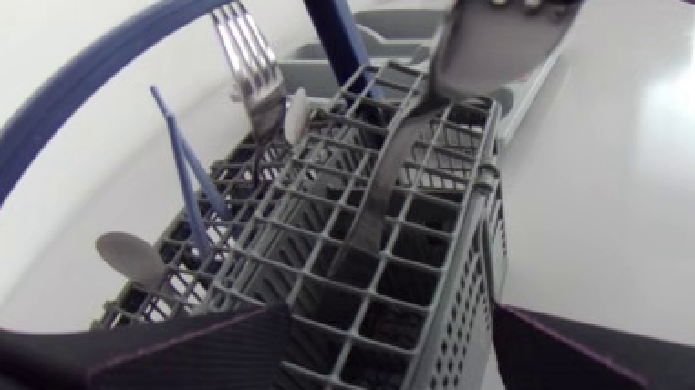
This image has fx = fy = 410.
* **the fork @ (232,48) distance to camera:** 179 mm
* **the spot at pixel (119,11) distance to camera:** 570 mm
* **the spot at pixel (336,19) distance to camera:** 205 mm
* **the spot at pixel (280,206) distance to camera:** 170 mm
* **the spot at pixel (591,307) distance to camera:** 211 mm
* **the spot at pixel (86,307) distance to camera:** 379 mm
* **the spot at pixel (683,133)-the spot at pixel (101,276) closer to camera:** The spot at pixel (683,133)
